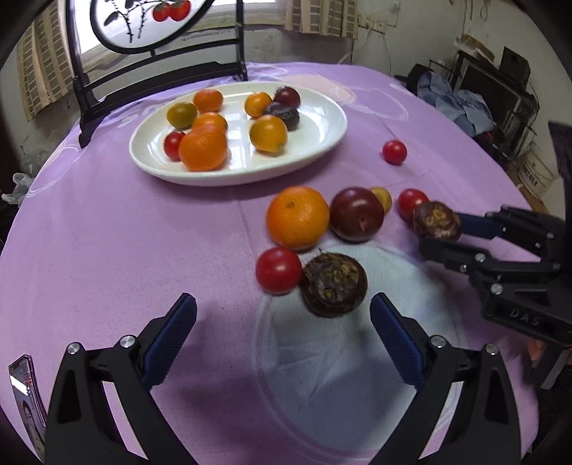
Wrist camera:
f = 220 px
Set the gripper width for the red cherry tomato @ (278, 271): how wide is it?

1 inch

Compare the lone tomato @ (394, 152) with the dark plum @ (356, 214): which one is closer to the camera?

the dark plum

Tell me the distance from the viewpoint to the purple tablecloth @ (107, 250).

6 inches

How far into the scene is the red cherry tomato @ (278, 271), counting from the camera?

5 inches

